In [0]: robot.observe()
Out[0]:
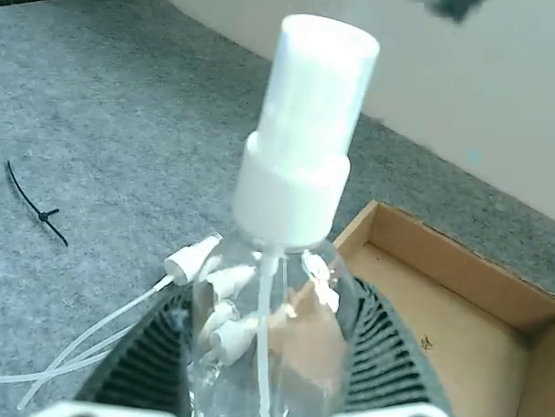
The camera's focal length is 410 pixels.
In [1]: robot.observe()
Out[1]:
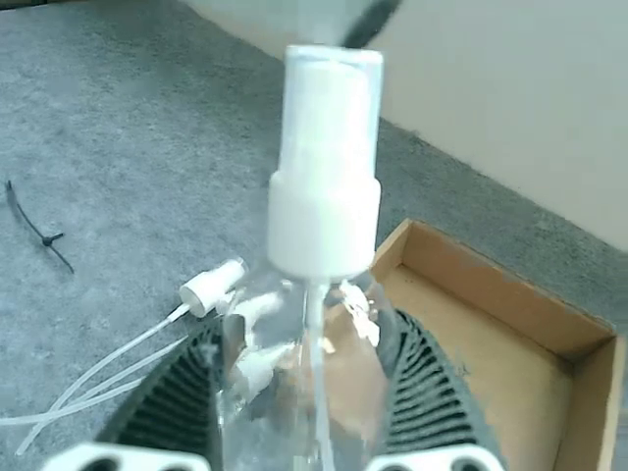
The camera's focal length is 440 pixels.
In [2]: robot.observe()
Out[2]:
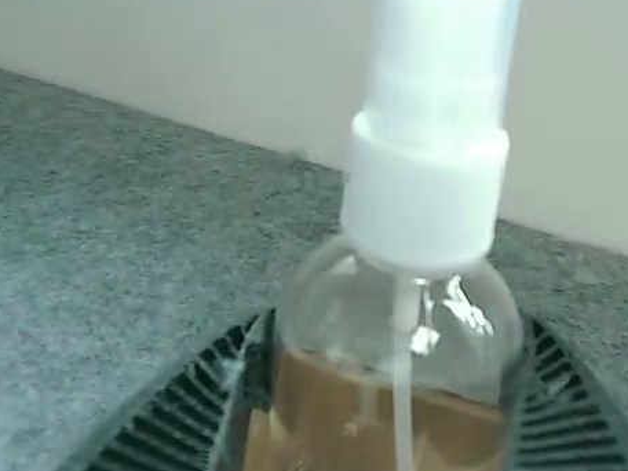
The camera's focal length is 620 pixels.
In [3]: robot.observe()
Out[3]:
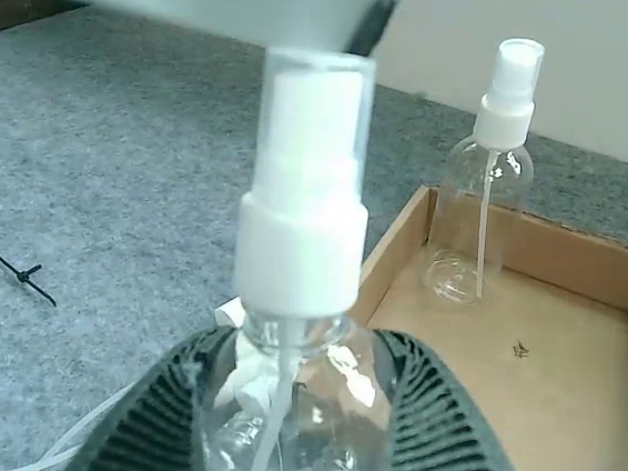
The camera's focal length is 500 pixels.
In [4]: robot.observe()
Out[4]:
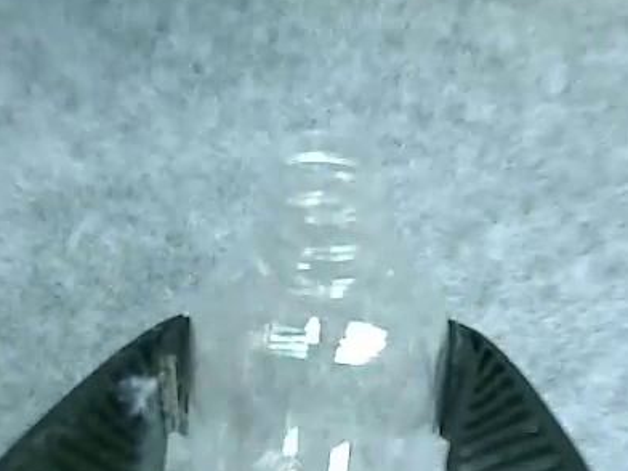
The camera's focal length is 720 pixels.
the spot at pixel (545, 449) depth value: 96 millimetres.
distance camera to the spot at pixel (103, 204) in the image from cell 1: 326 millimetres.
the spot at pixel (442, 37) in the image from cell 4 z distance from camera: 156 millimetres.
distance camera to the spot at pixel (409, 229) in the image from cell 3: 285 millimetres.
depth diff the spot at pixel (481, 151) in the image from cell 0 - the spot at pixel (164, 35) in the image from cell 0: -132 millimetres.
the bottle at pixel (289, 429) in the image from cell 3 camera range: 95 millimetres.
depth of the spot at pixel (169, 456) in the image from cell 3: 84 millimetres.
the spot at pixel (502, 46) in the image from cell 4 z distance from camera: 157 millimetres.
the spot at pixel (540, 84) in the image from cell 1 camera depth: 387 millimetres.
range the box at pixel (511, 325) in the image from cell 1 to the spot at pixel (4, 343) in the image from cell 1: 310 millimetres.
